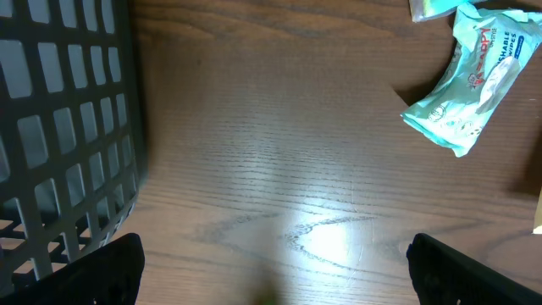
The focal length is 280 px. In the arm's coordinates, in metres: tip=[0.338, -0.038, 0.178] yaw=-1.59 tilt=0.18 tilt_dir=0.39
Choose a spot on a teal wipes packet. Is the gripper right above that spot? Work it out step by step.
Teal wipes packet: at (497, 35)
Where the gripper would land: (286, 132)
Offset right in the image: about 0.152 m
Offset up in the image: about 0.086 m
Image right, in the arm's axes = (cos(yaw), sin(yaw)) = (cos(-1.59), sin(-1.59)) = (-0.019, -1.000)
Image up, in the arm's axes = (-sin(yaw), cos(yaw)) = (1.000, -0.019)
Move = offset right * image right + offset up * image up = 0.152 * (-0.019, -1.000) + 0.086 * (1.000, -0.019) = (0.083, -0.154) m
Target = tip + move = (0.338, -0.038) + (0.083, -0.154) = (0.421, -0.192) m
Distance to move = sqrt(0.083^2 + (-0.154)^2) = 0.175 m
Lined up (within 0.02 m)? 0.175 >= 0.02, so no
